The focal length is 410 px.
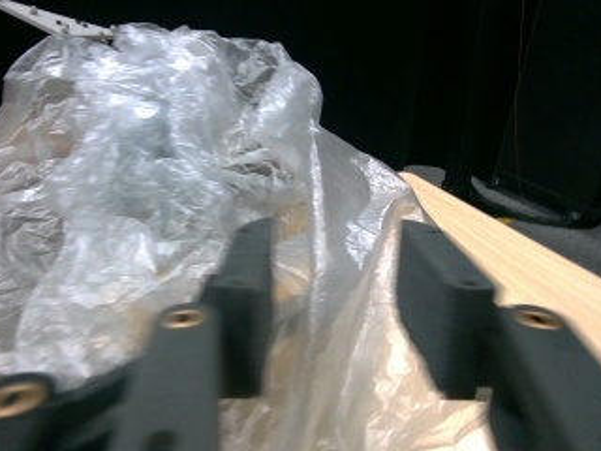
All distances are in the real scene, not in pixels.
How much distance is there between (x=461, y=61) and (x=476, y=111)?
20.5 cm

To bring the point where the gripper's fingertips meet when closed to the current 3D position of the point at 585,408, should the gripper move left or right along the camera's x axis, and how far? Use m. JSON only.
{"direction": "right", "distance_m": 0.027}

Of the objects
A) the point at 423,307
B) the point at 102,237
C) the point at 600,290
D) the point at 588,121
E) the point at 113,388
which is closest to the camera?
the point at 113,388

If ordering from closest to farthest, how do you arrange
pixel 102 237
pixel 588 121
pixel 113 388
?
pixel 113 388 < pixel 102 237 < pixel 588 121

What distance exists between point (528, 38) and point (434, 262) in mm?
1666

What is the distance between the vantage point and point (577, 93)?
54.46 inches

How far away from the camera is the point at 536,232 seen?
1675 mm

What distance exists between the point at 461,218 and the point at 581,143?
1.150 m

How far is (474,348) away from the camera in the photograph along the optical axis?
0.248 feet

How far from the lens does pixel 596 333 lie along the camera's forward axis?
43.1 cm

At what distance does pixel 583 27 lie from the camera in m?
1.285

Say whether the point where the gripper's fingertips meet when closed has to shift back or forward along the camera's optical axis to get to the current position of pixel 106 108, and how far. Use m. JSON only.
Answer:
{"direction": "forward", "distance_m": 0.079}

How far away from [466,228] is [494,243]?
0.160 ft

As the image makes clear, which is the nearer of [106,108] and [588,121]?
[106,108]

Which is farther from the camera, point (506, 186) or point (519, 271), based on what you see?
point (506, 186)

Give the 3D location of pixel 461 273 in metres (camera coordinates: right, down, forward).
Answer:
(0.031, 0.009, 0.078)

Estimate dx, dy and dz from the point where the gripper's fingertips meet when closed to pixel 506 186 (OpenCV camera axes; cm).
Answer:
(88.4, -17.4, 165.4)

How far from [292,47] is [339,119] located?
0.338 meters

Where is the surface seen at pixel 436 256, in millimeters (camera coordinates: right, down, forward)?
(28, 6, 85)

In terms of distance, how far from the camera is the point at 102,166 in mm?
177

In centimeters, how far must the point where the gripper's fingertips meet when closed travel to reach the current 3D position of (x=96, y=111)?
14.4

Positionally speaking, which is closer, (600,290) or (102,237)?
(102,237)

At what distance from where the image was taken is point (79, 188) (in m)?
0.172

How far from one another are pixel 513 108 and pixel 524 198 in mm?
396

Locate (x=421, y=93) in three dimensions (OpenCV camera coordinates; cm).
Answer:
(50.3, -55.0, 169.2)

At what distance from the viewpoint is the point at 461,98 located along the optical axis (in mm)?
1620

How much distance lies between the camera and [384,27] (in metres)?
1.469
